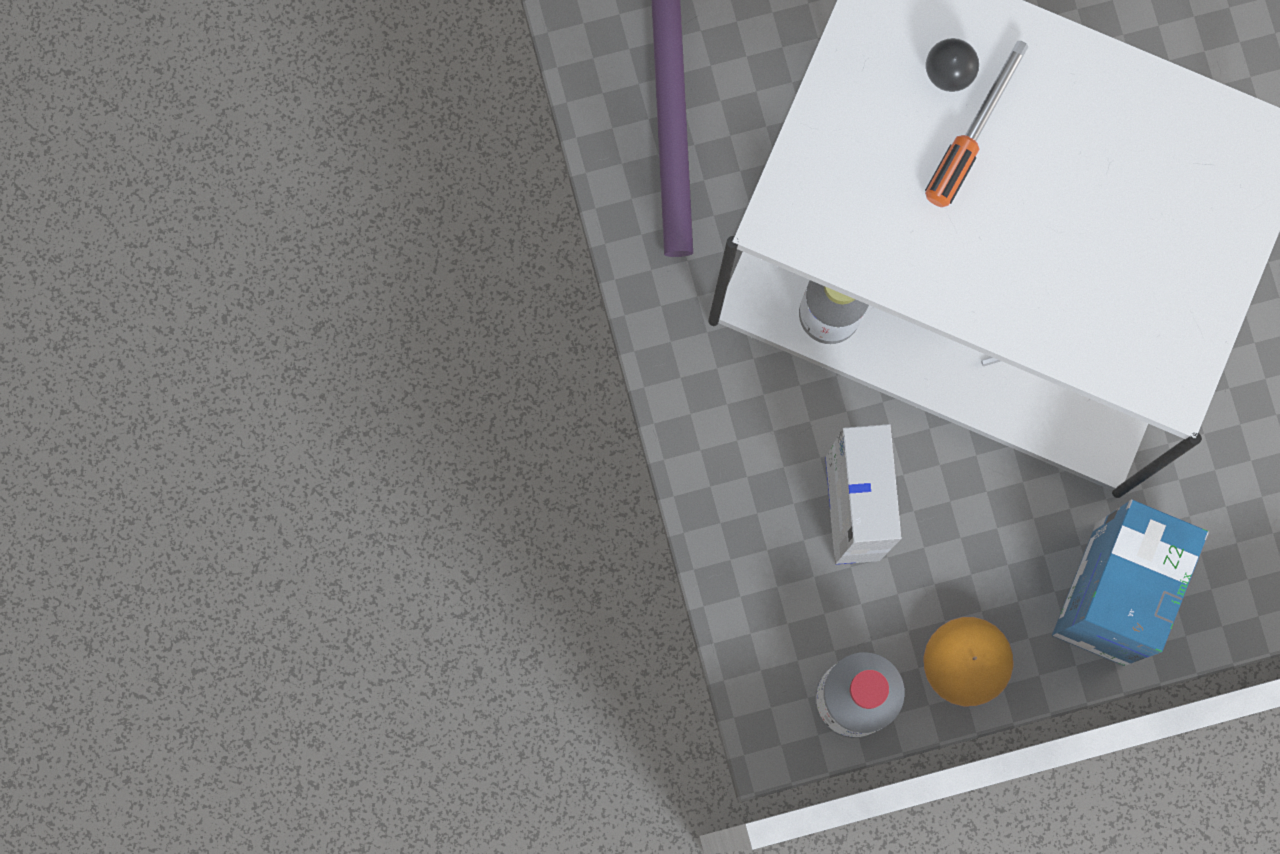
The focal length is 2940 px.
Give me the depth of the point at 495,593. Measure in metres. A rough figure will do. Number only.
3.2
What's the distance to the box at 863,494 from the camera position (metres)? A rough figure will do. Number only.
2.3
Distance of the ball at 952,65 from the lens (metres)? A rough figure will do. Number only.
2.2
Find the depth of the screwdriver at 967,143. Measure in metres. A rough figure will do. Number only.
2.2
